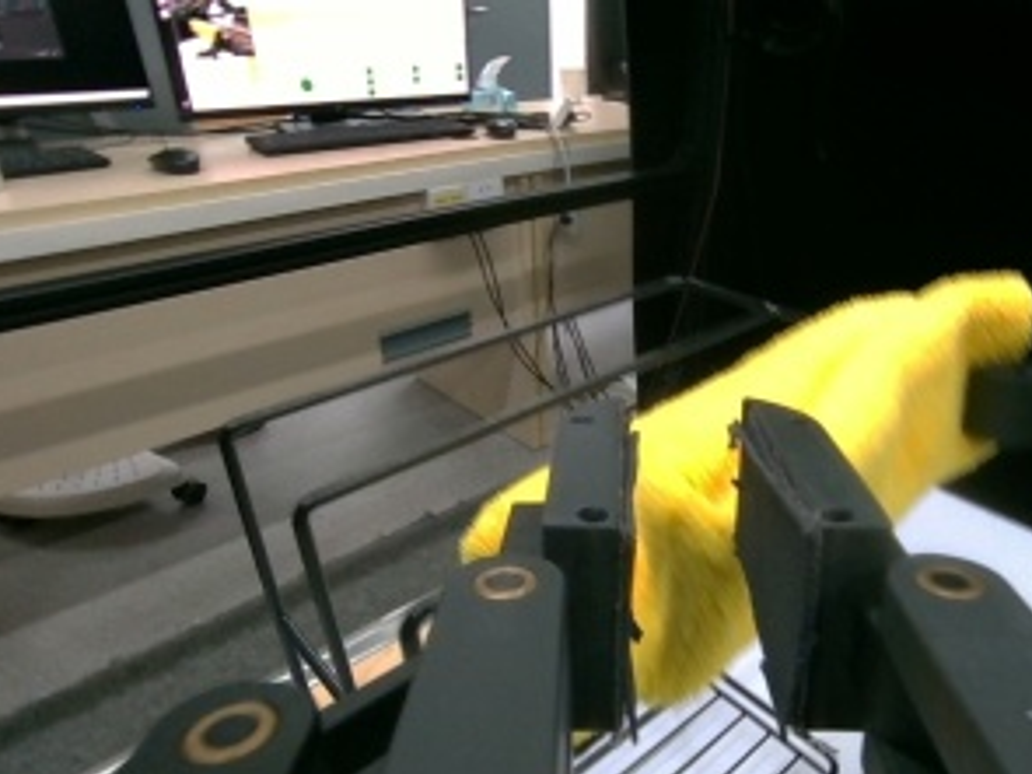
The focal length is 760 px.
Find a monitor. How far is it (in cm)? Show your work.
Location: (313, 61)
Edges: (169, 59), (467, 59)
Apparent span = 467 - 169 = 298 px
Physical span: about 58.6 cm
Distance from the camera = focal length * physical span / apparent span = 760 * 58.6 / 298 = 149.4 cm
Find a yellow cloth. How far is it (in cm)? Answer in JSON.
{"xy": [869, 362], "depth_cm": 17.5}
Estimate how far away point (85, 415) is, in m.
1.193
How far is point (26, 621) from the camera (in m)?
1.366
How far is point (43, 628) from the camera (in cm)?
135.6
